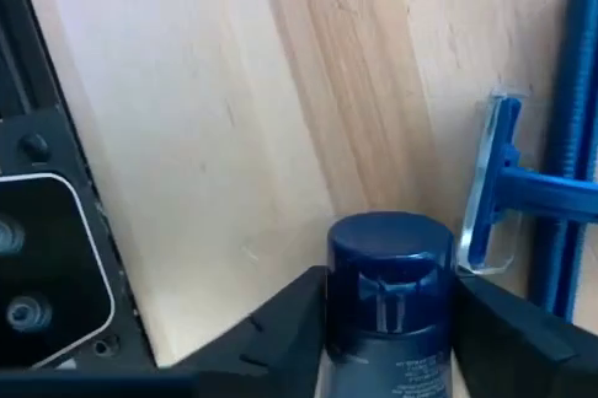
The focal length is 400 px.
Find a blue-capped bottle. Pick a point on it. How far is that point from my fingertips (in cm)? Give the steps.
Where the fingertips would meet: at (393, 287), depth ~ 10.9 cm
Blue-capped bottle: at (386, 306), depth ~ 7.9 cm
Ahead = object depth - fingertip depth = 7.9 - 10.9 = -3.0 cm
Right of the fingertips ~ -0.4 cm
Down from the fingertips ~ -0.1 cm
Total distance = sqrt(ahead**2 + right**2 + down**2) = sqrt((-3.0)**2 + (-0.4)**2 + (-0.1)**2) = 3.0 cm
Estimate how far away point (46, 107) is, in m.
0.108
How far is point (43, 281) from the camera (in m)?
0.089
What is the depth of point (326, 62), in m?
0.100
